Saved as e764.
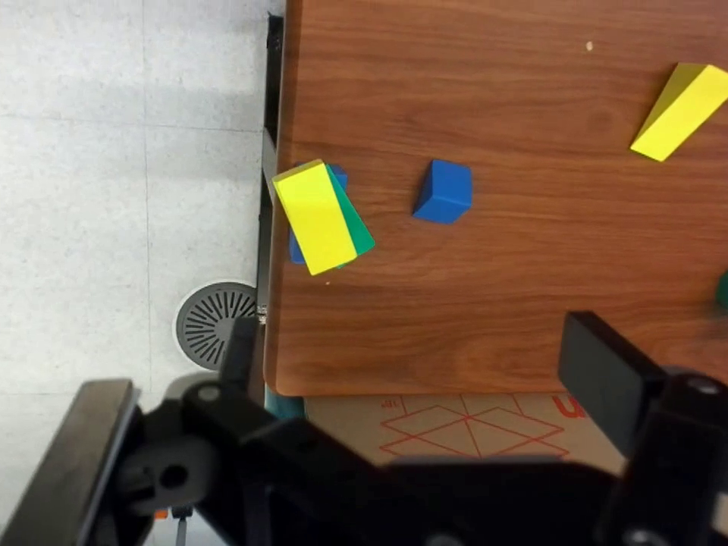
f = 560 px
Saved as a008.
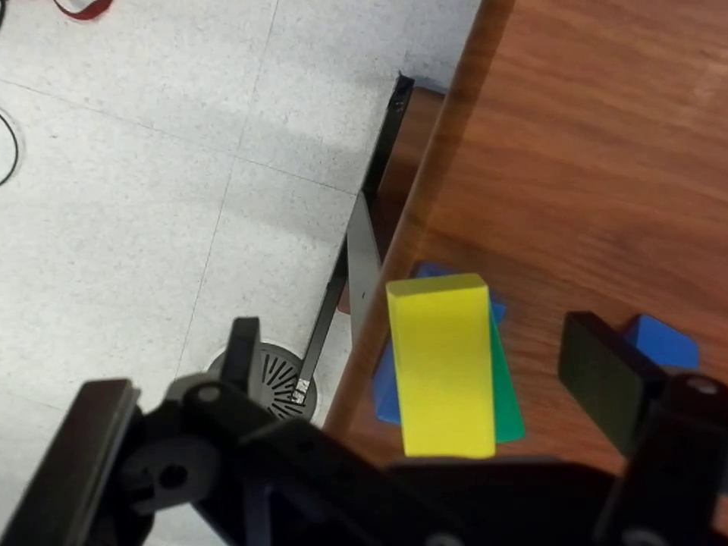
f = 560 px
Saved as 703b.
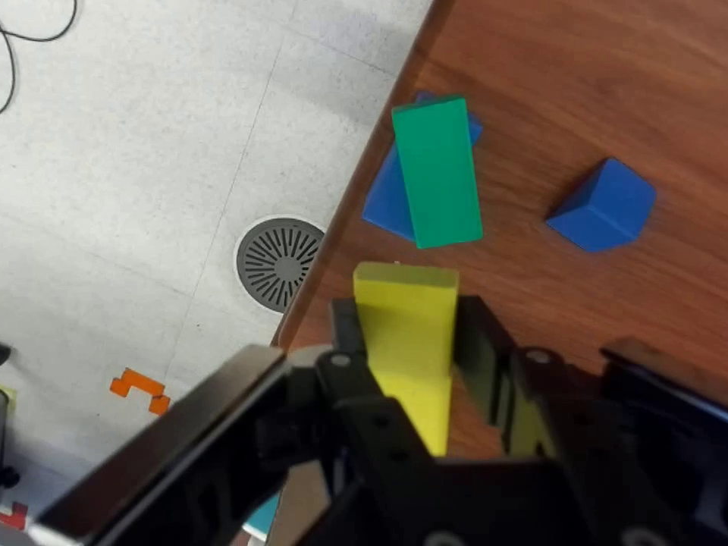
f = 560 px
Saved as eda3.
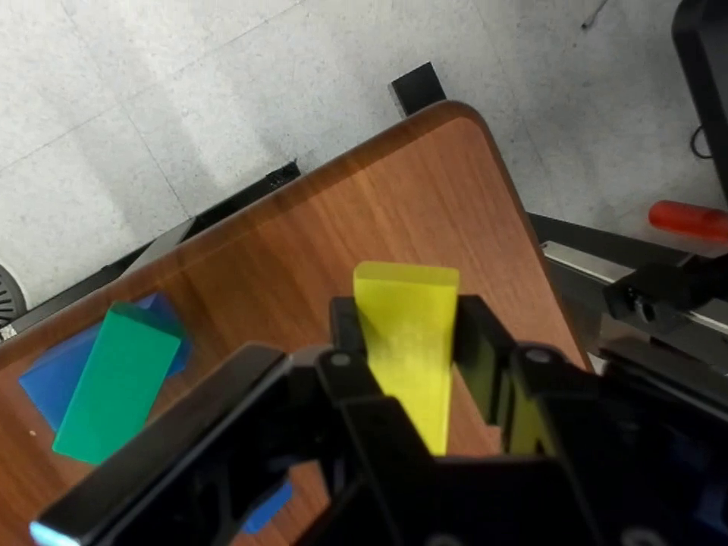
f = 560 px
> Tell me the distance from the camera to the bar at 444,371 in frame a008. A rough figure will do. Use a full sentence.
The bar at 444,371 in frame a008 sits 7 in from the camera.
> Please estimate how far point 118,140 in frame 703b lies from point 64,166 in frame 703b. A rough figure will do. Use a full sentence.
A string stretched from point 118,140 in frame 703b to point 64,166 in frame 703b would measure 5 in.
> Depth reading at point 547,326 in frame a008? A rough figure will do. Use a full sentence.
The depth at point 547,326 in frame a008 is 9 in.
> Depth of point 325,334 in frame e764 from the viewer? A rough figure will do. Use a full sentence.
Point 325,334 in frame e764 is at a depth of 16 in.
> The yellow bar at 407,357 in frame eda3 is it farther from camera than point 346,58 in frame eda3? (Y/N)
N
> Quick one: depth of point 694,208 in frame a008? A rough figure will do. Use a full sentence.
In camera coordinates, point 694,208 in frame a008 has a depth of 9 in.
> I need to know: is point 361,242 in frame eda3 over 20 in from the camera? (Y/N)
N
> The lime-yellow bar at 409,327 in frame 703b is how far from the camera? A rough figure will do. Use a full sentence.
The picture puts the lime-yellow bar at 409,327 in frame 703b at a depth of 6 in.
